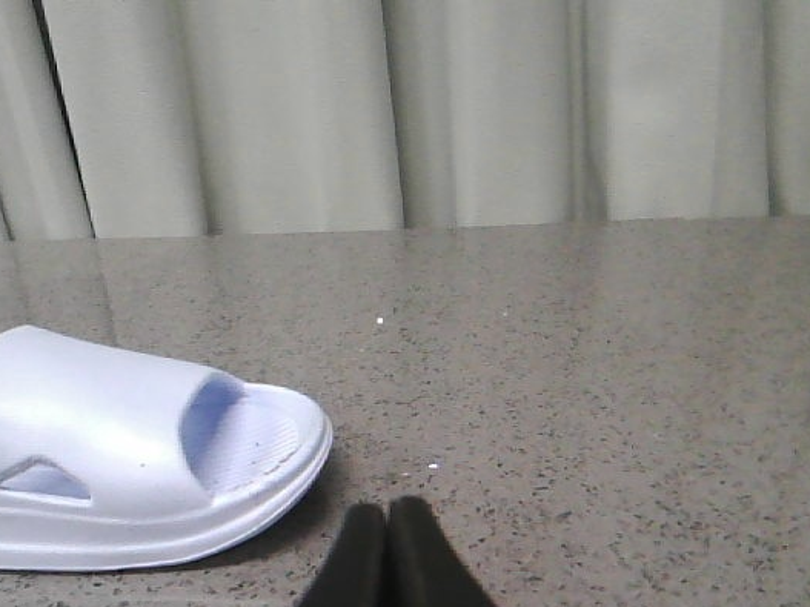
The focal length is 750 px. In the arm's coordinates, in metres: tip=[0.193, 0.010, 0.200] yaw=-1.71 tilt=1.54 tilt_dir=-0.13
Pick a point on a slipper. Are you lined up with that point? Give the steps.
Slipper: pixel (60, 454)
Going straight down, the gripper lands: below the picture
Error right in the picture: about -0.106 m
Error up in the picture: about 0.114 m
Picture right, in the arm's axes = (cos(yaw), sin(yaw)) = (cos(-1.71), sin(-1.71)) = (-0.139, -0.990)
Picture up, in the arm's axes = (-sin(yaw), cos(yaw)) = (0.990, -0.139)
Move = error right * picture right + error up * picture up = -0.106 * (-0.139, -0.990) + 0.114 * (0.990, -0.139) = (0.128, 0.089) m
Target = tip + move = (0.193, 0.010) + (0.128, 0.089) = (0.321, 0.099) m
Distance to move = sqrt(0.128^2 + 0.089^2) = 0.156 m
Lined up (within 0.02 m)? 0.156 >= 0.02, so no
